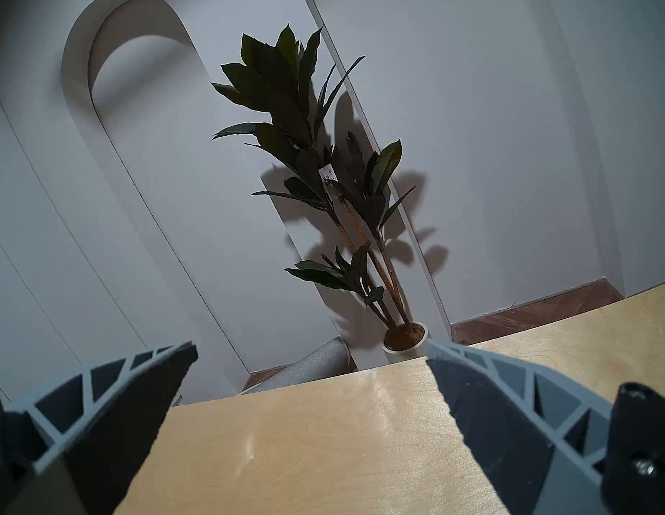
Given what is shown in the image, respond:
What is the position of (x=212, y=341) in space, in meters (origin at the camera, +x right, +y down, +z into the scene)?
(-0.722, 0.513, 2.070)

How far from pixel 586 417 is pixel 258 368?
2.333 m

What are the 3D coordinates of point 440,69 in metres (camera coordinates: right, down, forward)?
(0.447, -0.771, 1.370)

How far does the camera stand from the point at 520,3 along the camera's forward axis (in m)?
1.199

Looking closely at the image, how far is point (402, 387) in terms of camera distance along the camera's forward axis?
0.542m

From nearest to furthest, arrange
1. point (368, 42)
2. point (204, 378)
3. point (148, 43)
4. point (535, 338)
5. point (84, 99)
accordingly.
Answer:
point (535, 338) → point (368, 42) → point (148, 43) → point (84, 99) → point (204, 378)

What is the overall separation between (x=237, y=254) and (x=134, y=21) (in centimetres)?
129.3

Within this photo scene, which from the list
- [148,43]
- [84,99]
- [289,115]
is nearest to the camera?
[289,115]

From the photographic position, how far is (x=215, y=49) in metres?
1.311

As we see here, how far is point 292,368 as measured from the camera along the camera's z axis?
62.59 inches

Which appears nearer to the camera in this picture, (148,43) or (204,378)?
(148,43)

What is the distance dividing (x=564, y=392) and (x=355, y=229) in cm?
134.6

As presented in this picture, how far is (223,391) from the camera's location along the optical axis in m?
2.119

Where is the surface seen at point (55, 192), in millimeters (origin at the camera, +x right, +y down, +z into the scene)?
(-1522, -351, 1701)

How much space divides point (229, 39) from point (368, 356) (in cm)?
157.8

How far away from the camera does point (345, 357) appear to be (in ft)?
5.696

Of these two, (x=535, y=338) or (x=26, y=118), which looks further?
(x=26, y=118)

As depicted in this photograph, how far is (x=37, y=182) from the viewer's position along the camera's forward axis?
1.662 metres

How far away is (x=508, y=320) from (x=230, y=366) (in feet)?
5.296

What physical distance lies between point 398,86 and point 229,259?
4.041 ft

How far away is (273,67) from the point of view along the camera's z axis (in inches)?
40.09

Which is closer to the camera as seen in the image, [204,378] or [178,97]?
[178,97]

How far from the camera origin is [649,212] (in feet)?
4.098
